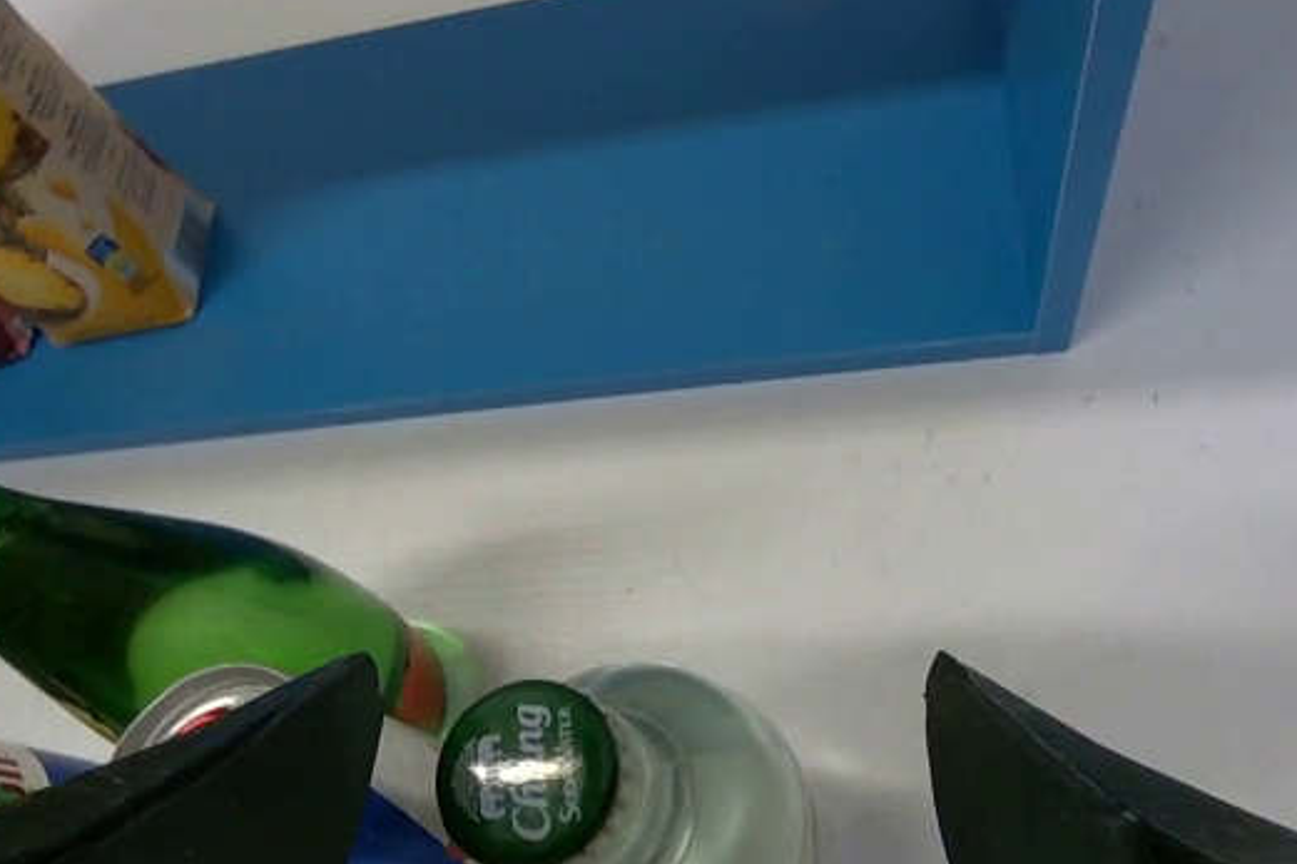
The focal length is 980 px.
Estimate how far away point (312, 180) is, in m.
0.41
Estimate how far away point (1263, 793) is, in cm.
26.1
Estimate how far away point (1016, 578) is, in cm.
29.7
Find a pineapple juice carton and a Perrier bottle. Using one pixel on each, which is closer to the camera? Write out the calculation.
Pineapple juice carton: at (1, 163), depth: about 32.1 cm
Perrier bottle: at (105, 603), depth: about 20.5 cm
Comparison: 20.5 < 32.1
Closer to the camera: Perrier bottle
